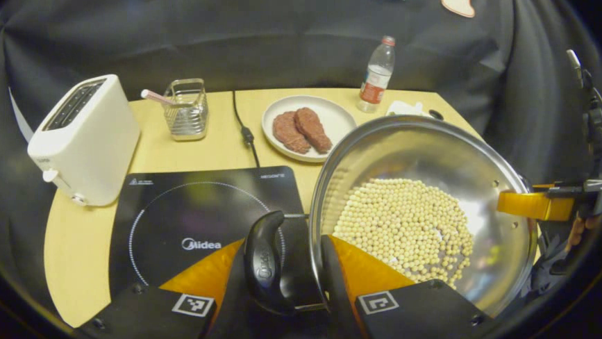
Q1. What is the depth value of the cooktop at (171, 215) in centimetres? Just the number.
A1. 28.0

Q2. how far is the spot at (196, 157) from the cooktop at (171, 215) in real life
In centimetres, please. Just the number.
A2. 17.9

Q3. Is the spot at (187, 97) or is the spot at (208, 89) the farther one from the camera?
A3. spot at (208, 89)

